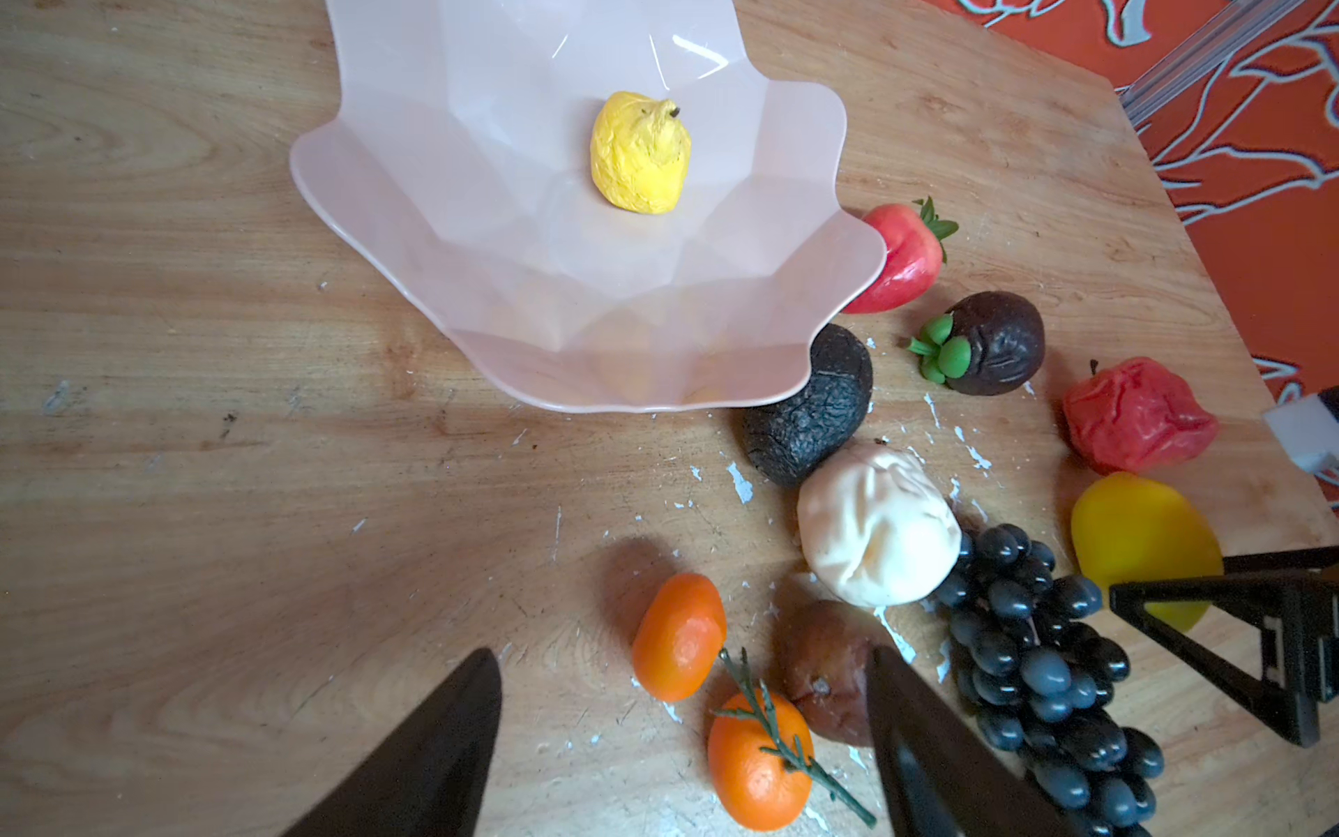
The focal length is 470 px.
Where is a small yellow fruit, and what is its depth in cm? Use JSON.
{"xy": [639, 137], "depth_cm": 23.2}
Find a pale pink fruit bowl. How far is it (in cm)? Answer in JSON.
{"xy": [602, 306], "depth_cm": 23.7}
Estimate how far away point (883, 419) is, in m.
0.289
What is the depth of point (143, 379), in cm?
17.2
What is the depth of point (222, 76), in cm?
21.8
